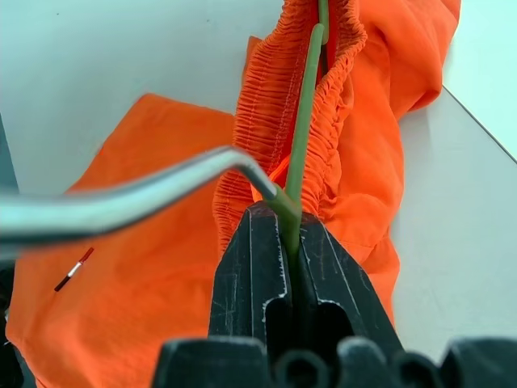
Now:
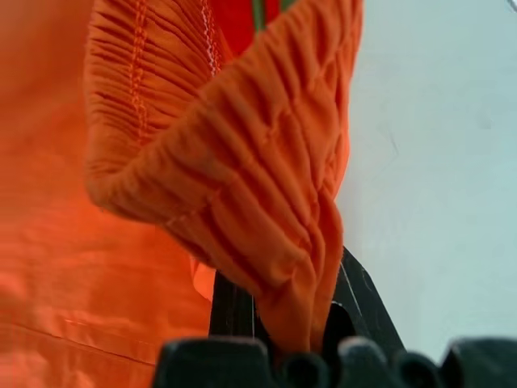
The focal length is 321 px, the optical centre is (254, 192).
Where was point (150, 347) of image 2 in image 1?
out of view
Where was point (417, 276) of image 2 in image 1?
out of view
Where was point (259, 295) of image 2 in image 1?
on the gripper
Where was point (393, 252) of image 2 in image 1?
out of view
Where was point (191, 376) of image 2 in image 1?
on the gripper
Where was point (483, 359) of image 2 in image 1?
on the gripper
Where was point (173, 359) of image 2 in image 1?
on the gripper
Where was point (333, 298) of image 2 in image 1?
on the gripper
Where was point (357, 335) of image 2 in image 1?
on the gripper
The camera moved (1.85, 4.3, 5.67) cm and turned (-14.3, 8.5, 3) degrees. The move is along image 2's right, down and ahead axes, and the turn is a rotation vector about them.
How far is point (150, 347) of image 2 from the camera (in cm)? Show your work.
Same point in image 1: out of view, so can't triangulate
Depth ≈ 13.5 cm
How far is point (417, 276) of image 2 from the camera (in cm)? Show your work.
Same point in image 1: out of view, so can't triangulate
Depth ≈ 17.7 cm
